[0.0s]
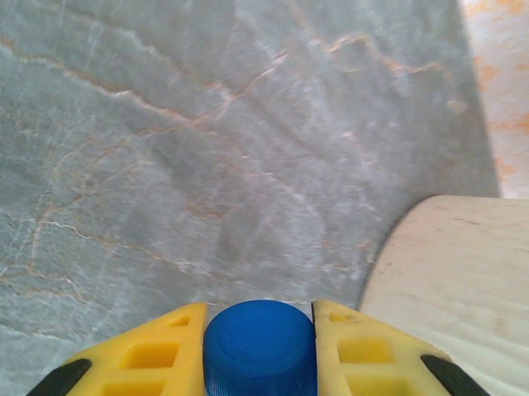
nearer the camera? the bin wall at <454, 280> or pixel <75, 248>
Pixel <75, 248>
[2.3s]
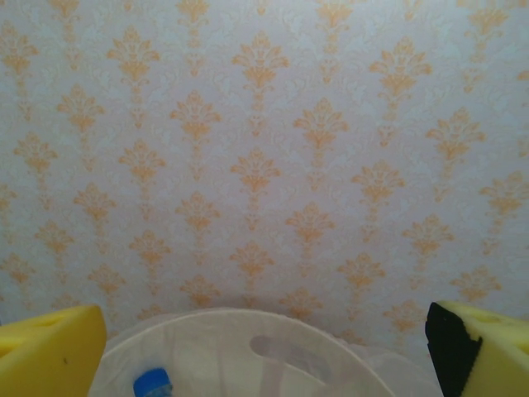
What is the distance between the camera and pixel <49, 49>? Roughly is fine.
36 cm
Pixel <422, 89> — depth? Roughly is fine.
33 cm
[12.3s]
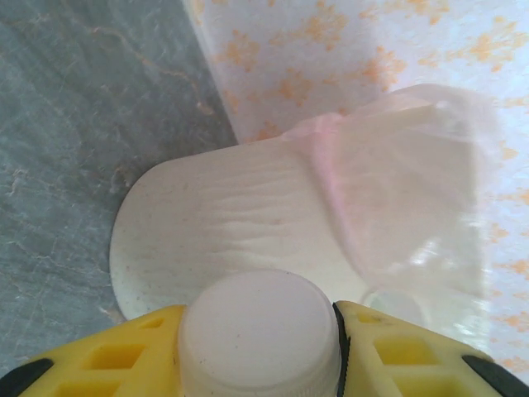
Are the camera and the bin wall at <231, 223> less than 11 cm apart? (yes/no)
No
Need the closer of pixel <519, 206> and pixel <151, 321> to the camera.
Pixel <151, 321>
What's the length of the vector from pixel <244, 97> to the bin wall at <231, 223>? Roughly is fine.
33 cm
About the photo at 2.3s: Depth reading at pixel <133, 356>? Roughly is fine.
28 cm
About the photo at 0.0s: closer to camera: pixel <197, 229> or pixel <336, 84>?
Pixel <197, 229>
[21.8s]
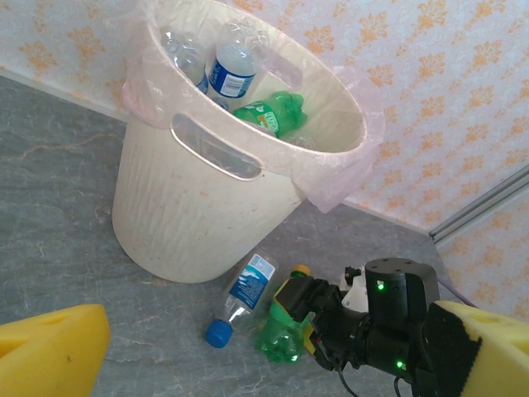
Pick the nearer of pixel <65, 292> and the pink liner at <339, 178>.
The pink liner at <339, 178>
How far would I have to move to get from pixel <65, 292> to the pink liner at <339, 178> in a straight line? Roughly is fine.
35 cm
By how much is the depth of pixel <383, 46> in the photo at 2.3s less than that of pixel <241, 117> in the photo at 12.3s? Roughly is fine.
20 cm
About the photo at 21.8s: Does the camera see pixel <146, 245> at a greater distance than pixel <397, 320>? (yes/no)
Yes
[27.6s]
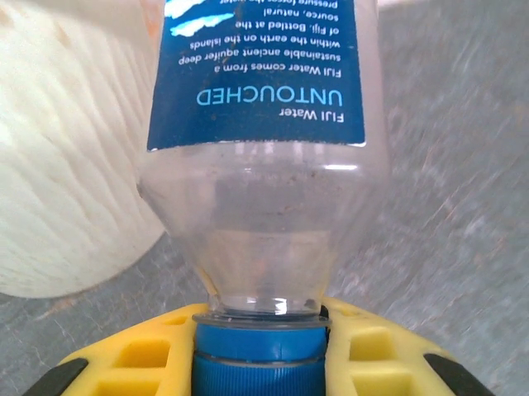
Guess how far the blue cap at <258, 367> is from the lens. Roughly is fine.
6 cm
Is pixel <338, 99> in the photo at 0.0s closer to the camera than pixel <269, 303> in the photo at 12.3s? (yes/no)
No
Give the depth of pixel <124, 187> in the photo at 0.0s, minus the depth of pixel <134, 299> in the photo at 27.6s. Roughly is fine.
-14 cm
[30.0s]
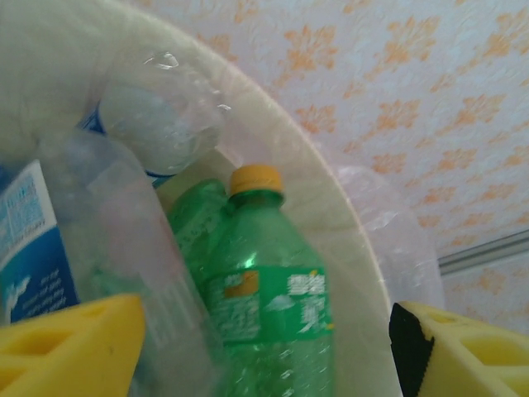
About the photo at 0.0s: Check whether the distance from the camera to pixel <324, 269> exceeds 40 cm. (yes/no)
No
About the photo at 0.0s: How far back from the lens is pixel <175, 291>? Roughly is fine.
15 cm
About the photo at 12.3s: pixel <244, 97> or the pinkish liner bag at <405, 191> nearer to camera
The pinkish liner bag at <405, 191>
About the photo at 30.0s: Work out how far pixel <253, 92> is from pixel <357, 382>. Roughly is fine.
17 cm
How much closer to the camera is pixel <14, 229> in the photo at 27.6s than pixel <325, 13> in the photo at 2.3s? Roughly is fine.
14 cm
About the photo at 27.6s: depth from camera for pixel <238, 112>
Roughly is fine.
6 cm
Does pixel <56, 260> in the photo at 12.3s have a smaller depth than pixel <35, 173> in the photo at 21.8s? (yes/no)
Yes
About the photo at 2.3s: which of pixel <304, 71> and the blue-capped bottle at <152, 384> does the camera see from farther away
Pixel <304, 71>
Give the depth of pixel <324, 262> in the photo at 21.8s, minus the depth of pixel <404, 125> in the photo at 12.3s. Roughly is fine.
46 cm
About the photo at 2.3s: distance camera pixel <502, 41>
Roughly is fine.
31 cm
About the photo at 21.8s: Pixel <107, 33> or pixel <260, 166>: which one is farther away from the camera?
Pixel <107, 33>
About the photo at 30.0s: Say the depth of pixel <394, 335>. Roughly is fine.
9 cm
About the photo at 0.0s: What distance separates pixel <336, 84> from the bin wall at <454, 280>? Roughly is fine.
14 cm
